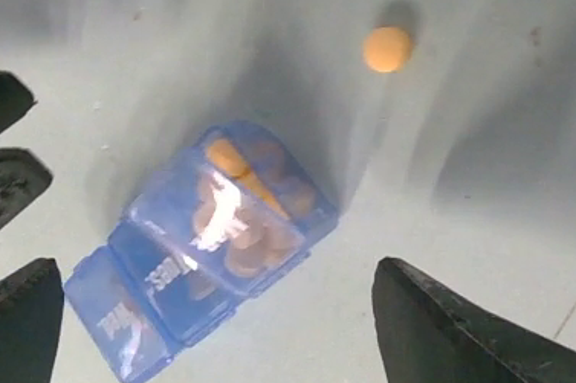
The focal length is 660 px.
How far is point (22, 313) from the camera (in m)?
0.115
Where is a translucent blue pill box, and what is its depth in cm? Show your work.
Position in the image: (225, 222)
Opposite edges: (145, 186), (237, 306)
Size in the image = sqrt((237 - 145)^2 + (306 - 186)^2) = 151 px
True size ≈ 4.0 cm
Depth = focal length * true size / size in the image = 660 * 4.0 / 151 = 17.5 cm
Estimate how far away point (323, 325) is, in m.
0.183
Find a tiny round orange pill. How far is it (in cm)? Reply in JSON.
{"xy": [387, 49], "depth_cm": 15.0}
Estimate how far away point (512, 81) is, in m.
0.142
